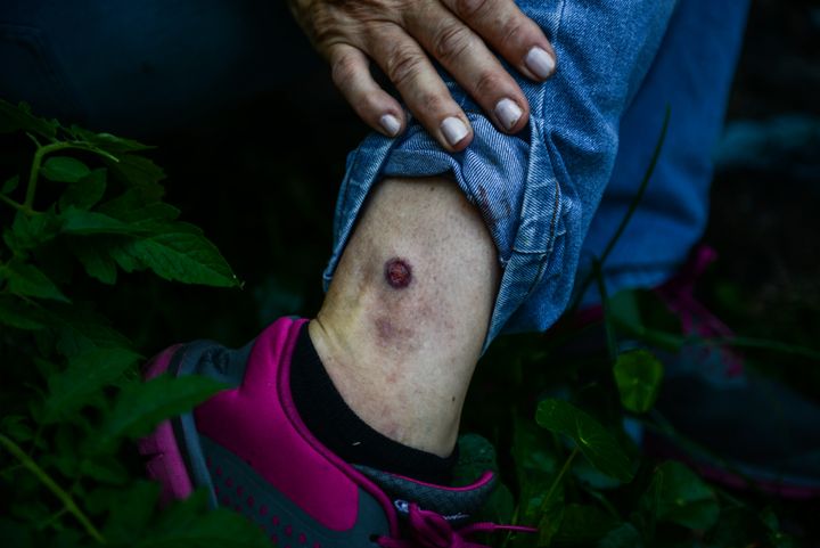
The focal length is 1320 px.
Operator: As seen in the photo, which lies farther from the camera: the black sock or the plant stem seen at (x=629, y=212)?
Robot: plant stem
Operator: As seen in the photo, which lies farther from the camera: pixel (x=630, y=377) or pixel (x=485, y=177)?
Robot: pixel (x=630, y=377)
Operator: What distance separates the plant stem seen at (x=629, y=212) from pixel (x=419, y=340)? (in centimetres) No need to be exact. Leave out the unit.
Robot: 19
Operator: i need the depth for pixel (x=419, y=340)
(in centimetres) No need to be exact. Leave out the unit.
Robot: 58
